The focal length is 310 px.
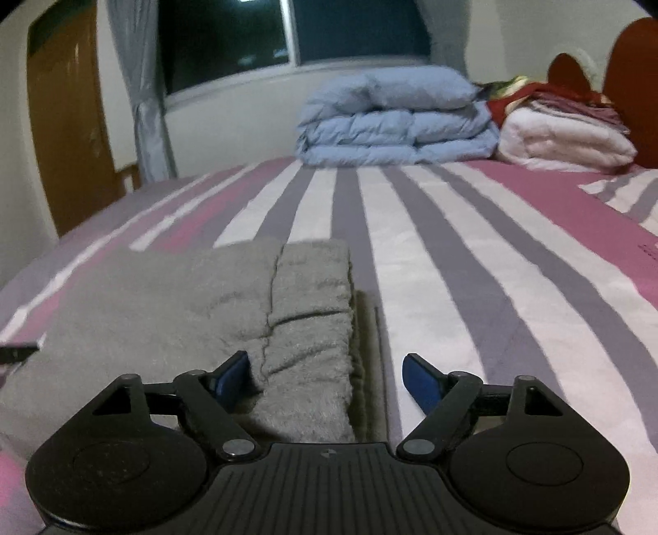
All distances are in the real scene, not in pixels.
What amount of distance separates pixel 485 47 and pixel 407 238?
5.902 feet

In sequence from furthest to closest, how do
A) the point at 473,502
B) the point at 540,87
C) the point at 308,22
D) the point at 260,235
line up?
the point at 308,22 → the point at 540,87 → the point at 260,235 → the point at 473,502

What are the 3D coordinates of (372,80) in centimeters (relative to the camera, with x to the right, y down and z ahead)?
(10.9, -50.9, 63.6)

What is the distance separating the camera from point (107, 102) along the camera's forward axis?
130.8 cm

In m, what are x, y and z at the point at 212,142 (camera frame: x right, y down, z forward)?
(-0.663, -0.815, 1.533)

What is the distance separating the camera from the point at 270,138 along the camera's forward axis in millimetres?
1535

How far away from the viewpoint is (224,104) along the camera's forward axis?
143.7 cm

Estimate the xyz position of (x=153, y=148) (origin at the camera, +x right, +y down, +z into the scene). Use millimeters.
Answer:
(-994, -778, 1416)

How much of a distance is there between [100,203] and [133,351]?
83.43 inches

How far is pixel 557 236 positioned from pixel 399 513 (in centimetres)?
38.0

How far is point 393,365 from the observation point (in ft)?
0.578

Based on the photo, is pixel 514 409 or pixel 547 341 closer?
pixel 514 409

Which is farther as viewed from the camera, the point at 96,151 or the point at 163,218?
the point at 96,151

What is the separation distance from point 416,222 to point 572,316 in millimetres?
220

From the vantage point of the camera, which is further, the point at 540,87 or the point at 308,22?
the point at 308,22

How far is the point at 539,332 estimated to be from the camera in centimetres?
17.2

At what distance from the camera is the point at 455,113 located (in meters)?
0.663

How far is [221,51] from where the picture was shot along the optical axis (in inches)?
51.86

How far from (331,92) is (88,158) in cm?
183.1

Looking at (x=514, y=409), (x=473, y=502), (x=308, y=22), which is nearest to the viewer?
(x=473, y=502)

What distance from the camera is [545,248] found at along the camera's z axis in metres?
0.273

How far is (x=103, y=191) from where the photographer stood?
158.5 cm

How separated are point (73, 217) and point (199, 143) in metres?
1.200
